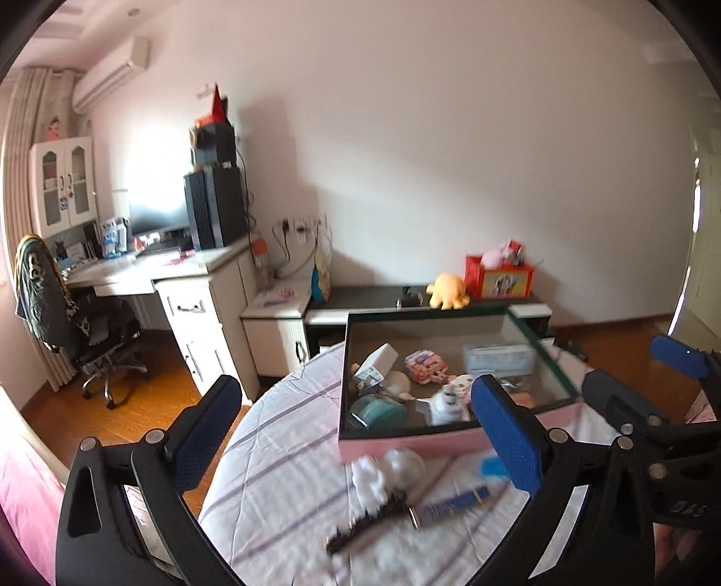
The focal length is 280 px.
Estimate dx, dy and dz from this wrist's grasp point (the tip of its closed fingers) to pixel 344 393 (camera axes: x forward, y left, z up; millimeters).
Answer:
(155, 10, -69)

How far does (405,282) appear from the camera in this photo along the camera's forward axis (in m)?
1.468

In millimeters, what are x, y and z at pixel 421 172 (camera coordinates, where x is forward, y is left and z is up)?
(1237, -332, 607)

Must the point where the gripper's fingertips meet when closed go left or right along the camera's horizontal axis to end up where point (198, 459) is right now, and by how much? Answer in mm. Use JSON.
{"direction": "left", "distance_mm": 49}

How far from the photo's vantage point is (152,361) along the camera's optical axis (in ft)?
4.931

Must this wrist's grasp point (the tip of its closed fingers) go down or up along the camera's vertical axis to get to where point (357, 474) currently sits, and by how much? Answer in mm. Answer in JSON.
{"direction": "down", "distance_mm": 119}

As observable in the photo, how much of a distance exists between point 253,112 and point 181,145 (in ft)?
1.595

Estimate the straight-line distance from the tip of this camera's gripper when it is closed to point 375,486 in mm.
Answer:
146

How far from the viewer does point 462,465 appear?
0.237m

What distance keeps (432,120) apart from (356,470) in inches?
56.03

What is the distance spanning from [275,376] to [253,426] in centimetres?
107.5

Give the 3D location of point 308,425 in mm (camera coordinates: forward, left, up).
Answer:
(304, 53, -154)

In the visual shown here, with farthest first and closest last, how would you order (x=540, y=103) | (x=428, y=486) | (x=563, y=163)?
(x=563, y=163), (x=540, y=103), (x=428, y=486)

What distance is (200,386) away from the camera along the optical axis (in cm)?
118.3

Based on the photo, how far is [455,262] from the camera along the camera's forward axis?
1.405m

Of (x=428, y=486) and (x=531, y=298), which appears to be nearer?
(x=428, y=486)

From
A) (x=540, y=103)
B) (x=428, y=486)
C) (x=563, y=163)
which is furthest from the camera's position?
(x=563, y=163)

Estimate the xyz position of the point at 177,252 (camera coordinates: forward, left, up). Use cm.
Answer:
(117.5, 87.8, 22.1)

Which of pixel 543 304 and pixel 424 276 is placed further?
pixel 424 276

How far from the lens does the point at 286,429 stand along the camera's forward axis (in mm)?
295

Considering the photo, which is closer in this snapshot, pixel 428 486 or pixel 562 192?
pixel 428 486

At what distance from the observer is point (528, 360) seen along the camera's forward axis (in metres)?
0.303

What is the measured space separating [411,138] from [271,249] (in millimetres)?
918

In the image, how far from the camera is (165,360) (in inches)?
59.71

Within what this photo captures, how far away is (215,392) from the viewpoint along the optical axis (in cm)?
8.7

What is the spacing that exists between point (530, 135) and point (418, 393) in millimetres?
1522

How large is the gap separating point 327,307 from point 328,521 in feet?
3.584
